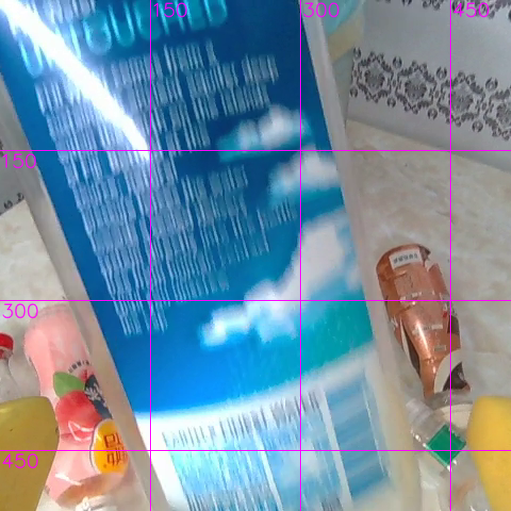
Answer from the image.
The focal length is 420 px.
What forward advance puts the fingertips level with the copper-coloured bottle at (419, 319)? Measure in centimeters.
Close to 23.1 centimetres.
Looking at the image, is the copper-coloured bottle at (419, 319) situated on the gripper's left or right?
Looks like right.
